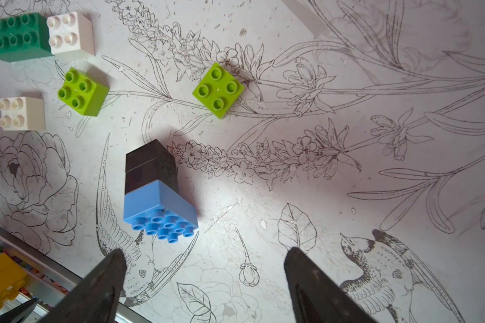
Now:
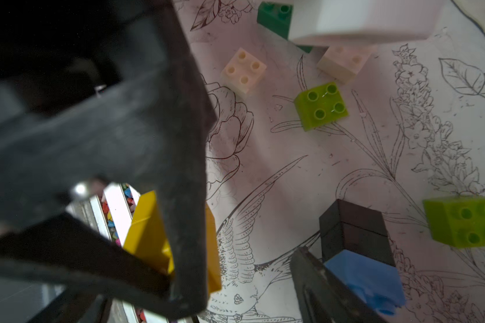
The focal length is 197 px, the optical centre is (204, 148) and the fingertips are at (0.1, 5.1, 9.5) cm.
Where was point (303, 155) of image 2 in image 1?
[107, 135]
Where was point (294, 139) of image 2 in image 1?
[94, 129]
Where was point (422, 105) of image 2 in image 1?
[151, 25]
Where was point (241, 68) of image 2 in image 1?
[11, 112]
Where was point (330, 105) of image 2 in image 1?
[78, 89]
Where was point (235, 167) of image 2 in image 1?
[75, 184]
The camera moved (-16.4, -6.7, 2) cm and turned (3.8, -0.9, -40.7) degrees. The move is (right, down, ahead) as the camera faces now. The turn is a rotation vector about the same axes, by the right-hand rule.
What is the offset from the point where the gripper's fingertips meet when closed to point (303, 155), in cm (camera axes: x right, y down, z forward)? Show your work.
Same point in image 1: (107, 135)
Lens distortion: small
With the camera's turn undone = (107, 135) rotated by (-3.8, 0.9, 40.7) degrees = (139, 89)
Disparity in x = 139 - 303 = -164 px
Pixels from centre = 139 - 204 = -65 px
Depth = (focal length * move right - pixels from centre * move ahead) / disparity = (197 * (-16.4) - (-65) * 2) / (-164) = (-3230.8 - (-130)) / (-164) = -3100.8 / (-164) = 18.9 cm
Right of the camera = (x - centre x) * depth / focal length = (303 - 204) * 18.9 / 197 = 9.5 cm
Down from the camera = (y - centre y) * depth / focal length = (155 - 148) * 18.9 / 197 = 0.7 cm
Offset = (right, down, depth) - fingertips = (9.5, 0.7, 18.9) - (0.1, 5.1, 9.5) = (9.4, -4.4, 9.4) cm
Between the fingers? no
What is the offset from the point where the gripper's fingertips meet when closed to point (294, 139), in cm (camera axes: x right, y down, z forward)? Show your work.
Same point in image 1: (94, 129)
Lens distortion: small
With the camera's turn undone = (94, 129) rotated by (-3.8, 0.9, 40.7) degrees = (133, 77)
Disparity in x = 133 - 294 = -161 px
Pixels from centre = 133 - 204 = -71 px
Depth = (focal length * move right - pixels from centre * move ahead) / disparity = (197 * (-16.4) - (-71) * 2) / (-161) = (-3230.8 - (-142)) / (-161) = -3088.8 / (-161) = 19.2 cm
Right of the camera = (x - centre x) * depth / focal length = (294 - 204) * 19.2 / 197 = 8.8 cm
Down from the camera = (y - centre y) * depth / focal length = (139 - 148) * 19.2 / 197 = -0.9 cm
Offset = (right, down, depth) - fingertips = (8.8, -0.9, 19.2) - (0.1, 5.1, 9.5) = (8.7, -6.0, 9.7) cm
Between the fingers? no
